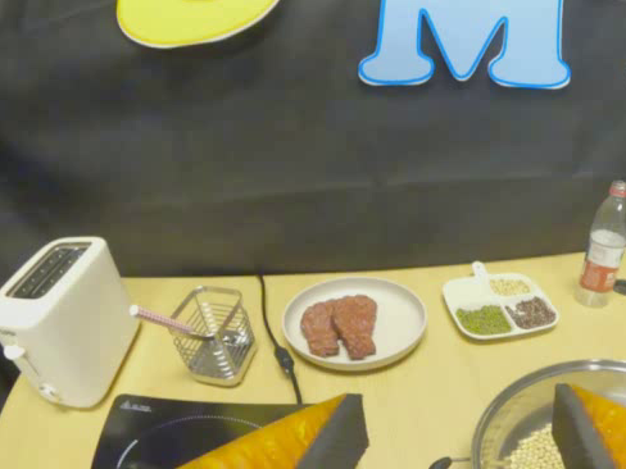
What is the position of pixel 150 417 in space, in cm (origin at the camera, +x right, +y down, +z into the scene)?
(-21.4, 23.8, 42.1)

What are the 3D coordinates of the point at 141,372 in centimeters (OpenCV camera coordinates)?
(-28.0, 23.1, 56.3)

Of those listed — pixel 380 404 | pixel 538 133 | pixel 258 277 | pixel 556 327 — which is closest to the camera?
pixel 380 404

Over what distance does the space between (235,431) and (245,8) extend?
65.8cm

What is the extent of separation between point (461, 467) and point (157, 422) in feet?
1.14

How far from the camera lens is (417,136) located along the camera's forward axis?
2.147 feet

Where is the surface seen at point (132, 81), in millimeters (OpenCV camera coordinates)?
(-341, -286, 631)

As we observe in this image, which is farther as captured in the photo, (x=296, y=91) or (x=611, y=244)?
(x=296, y=91)

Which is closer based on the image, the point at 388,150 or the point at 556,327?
the point at 556,327

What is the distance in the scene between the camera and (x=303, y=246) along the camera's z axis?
76.7cm

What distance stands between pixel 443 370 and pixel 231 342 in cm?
29.6

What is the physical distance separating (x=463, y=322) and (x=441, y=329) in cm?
3.7

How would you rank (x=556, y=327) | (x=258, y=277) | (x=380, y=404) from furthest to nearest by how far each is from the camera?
(x=258, y=277)
(x=556, y=327)
(x=380, y=404)

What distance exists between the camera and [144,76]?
24.68 inches

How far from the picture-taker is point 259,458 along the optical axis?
0.359 feet

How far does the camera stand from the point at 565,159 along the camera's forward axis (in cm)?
64.7

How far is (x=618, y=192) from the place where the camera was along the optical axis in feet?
1.63

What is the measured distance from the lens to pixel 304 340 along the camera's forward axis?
601 mm

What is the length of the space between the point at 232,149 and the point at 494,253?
543 millimetres

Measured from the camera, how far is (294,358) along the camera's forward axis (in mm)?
578

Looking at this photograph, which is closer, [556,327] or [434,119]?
[556,327]

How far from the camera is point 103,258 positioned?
0.57 metres

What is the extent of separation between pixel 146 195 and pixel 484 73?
2.126ft
